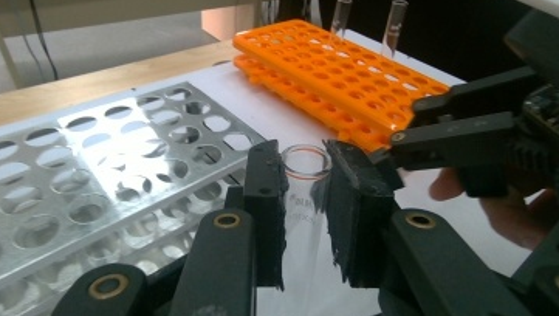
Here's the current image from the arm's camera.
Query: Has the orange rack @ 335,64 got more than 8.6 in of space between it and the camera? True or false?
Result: True
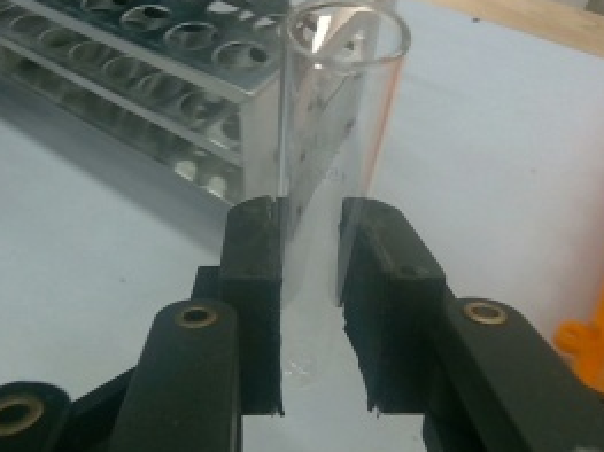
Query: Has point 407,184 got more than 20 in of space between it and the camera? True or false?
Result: False
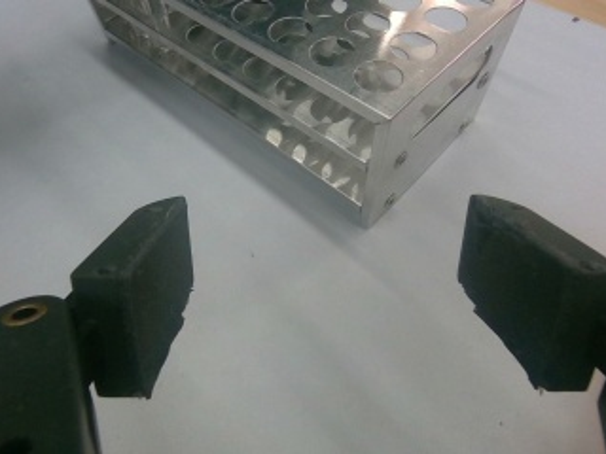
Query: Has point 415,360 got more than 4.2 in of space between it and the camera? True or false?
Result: True
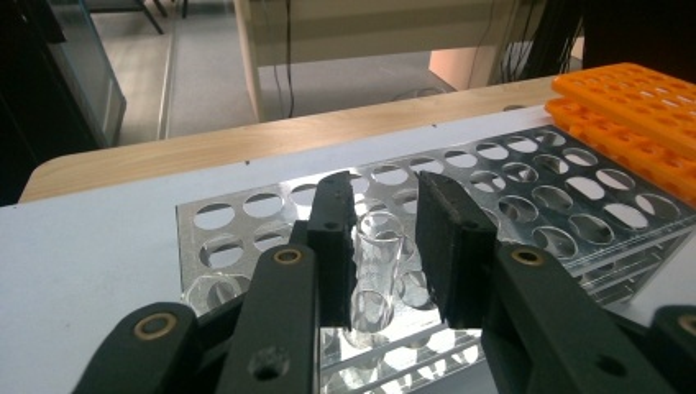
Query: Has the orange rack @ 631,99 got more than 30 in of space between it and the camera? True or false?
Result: False
